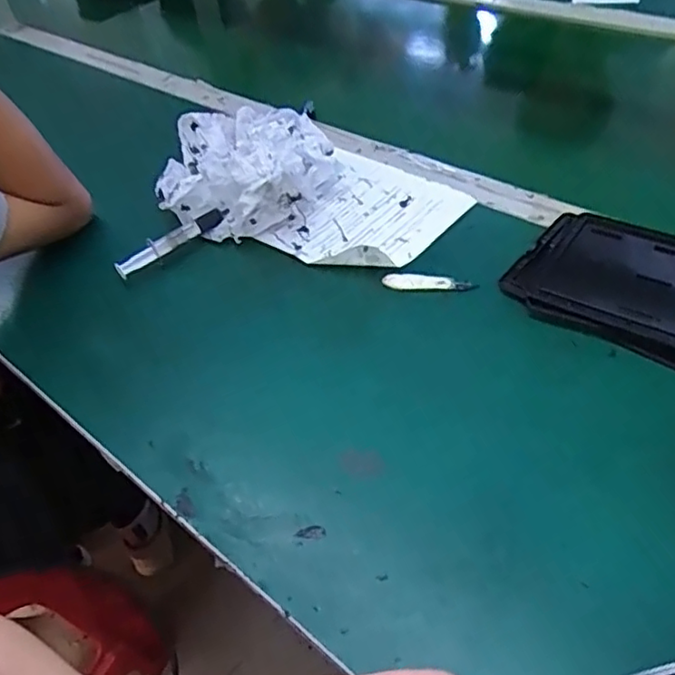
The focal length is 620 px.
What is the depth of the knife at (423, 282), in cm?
53.0
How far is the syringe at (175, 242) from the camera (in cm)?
59.3
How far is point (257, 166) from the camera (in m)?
0.60
